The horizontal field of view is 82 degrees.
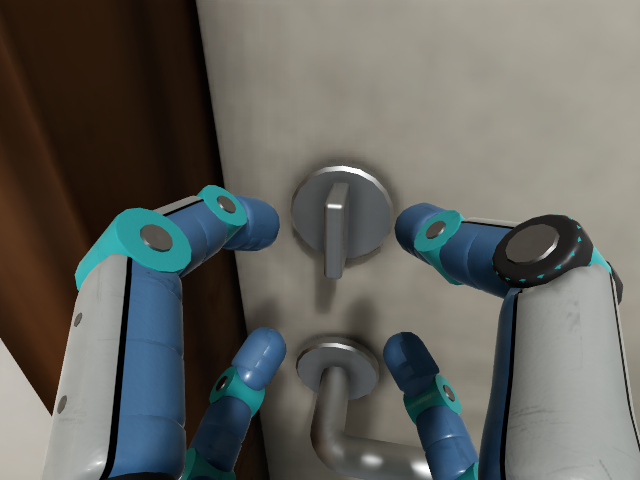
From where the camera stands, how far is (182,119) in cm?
14.5

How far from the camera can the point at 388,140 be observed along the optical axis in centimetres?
15.5

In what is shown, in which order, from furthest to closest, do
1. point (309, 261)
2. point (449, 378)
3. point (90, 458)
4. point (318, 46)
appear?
point (449, 378)
point (309, 261)
point (318, 46)
point (90, 458)

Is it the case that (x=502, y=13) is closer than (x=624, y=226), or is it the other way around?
(x=502, y=13)

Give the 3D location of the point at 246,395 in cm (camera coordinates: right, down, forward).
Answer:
(-2.4, 5.2, 12.3)

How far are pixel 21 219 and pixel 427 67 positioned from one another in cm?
14.1

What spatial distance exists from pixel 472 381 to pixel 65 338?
8.20 inches

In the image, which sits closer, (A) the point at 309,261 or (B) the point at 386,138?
(B) the point at 386,138

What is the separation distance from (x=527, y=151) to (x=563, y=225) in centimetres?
10.2

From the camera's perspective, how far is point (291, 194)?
0.18 metres

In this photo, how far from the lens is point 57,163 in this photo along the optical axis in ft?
0.30

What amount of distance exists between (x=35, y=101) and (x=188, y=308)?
0.330 feet

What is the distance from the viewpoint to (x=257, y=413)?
287mm

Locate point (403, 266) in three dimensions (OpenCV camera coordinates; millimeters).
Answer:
(42, 13, 187)

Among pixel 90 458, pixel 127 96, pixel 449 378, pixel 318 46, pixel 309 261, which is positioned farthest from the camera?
pixel 449 378

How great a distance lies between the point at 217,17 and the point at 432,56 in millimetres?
83

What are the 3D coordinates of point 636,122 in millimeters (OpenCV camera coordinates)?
(116, -43, 136)

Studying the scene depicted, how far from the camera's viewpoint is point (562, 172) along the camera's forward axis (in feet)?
0.49

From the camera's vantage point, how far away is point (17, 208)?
0.10 meters

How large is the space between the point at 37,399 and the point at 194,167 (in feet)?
0.46

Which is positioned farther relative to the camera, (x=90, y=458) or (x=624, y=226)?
(x=624, y=226)

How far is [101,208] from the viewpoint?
0.11 meters

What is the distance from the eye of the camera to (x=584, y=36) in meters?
0.12
